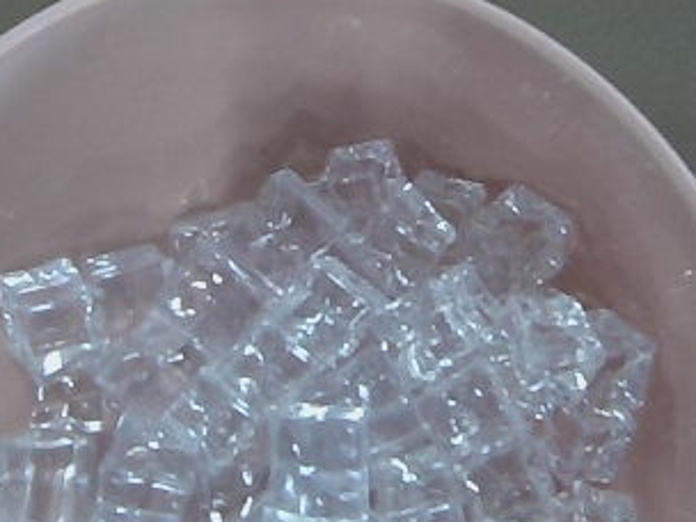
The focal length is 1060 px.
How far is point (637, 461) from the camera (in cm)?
24.8
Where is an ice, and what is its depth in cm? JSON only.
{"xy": [49, 317], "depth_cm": 27.2}
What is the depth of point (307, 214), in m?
0.261
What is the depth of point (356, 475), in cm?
24.0
